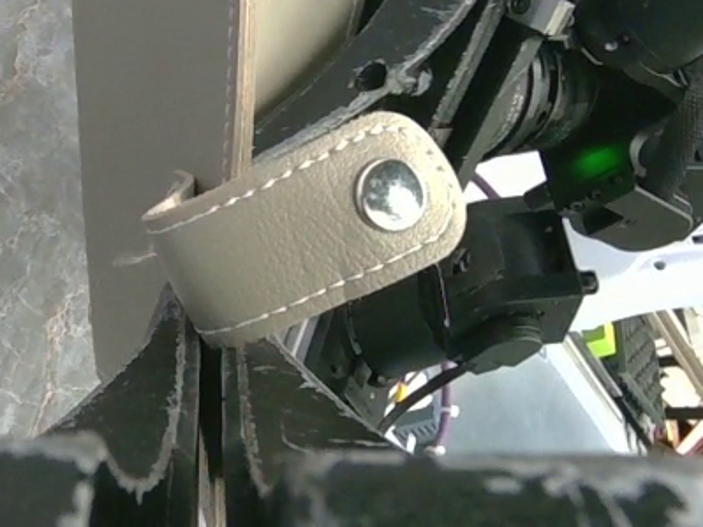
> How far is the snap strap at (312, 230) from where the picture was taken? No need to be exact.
10 cm
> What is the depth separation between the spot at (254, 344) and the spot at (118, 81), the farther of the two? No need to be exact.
2 cm
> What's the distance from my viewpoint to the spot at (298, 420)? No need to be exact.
8 cm
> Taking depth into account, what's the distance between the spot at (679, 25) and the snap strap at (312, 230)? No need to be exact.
20 cm
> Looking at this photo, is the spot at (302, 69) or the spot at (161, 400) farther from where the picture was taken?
the spot at (302, 69)
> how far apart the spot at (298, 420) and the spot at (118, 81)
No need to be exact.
8 cm
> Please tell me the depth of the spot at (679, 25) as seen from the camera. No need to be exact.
25 cm
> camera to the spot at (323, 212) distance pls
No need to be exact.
10 cm
